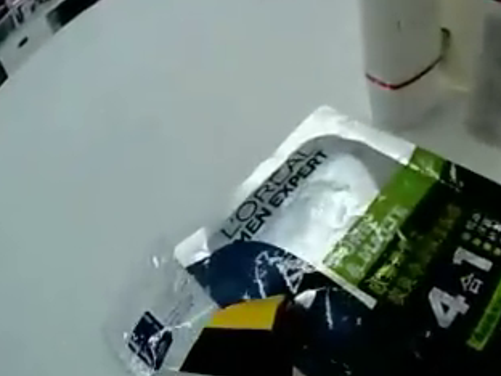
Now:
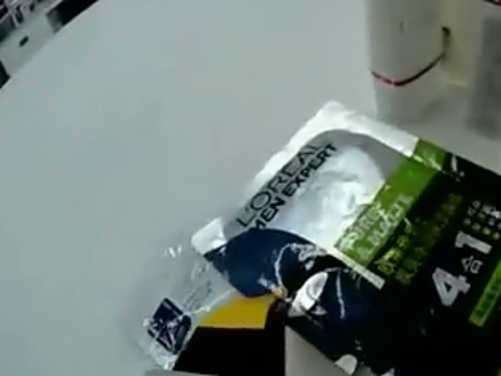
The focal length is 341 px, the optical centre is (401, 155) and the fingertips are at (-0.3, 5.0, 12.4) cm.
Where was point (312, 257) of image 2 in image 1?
[299, 274]
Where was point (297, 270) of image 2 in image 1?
[283, 287]
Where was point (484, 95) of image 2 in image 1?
[485, 99]
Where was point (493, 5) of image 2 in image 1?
[496, 2]
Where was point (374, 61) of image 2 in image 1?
[369, 63]
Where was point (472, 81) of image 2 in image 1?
[473, 84]
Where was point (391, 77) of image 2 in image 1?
[386, 80]
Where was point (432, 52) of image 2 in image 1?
[431, 53]
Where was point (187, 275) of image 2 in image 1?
[170, 287]
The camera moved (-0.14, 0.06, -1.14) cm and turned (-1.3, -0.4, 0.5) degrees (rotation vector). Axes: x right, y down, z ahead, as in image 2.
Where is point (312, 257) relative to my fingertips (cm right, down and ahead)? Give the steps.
In image 1: (299, 274)
Lens distortion: too large to triangulate
Estimated depth ≈ 14.2 cm
Right of the camera ≈ -3.9 cm
Down from the camera ≈ 4.5 cm
Offset = (right, down, depth) - fingertips = (-3.9, 4.5, 14.2) - (-0.3, 5.0, 12.4) = (-3.6, -0.5, 1.8) cm
If I closed now, would that point be between the fingertips? no
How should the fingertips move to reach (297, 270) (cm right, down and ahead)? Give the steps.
In image 1: (283, 287)
Lens distortion: too large to triangulate
Estimated depth ≈ 13.9 cm
Right of the camera ≈ -4.5 cm
Down from the camera ≈ 5.1 cm
Offset = (right, down, depth) - fingertips = (-4.5, 5.1, 13.9) - (-0.3, 5.0, 12.4) = (-4.2, 0.1, 1.5) cm
If I closed now, would that point be between the fingertips? maybe
